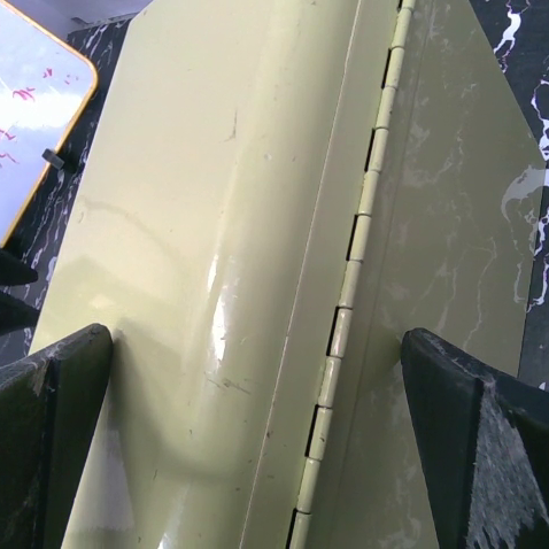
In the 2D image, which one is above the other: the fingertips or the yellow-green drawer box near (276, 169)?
The yellow-green drawer box near (276, 169).
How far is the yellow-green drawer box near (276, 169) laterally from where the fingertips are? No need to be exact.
7mm to the right.
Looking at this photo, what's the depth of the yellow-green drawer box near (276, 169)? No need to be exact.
117mm.
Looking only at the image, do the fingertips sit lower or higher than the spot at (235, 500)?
Higher.
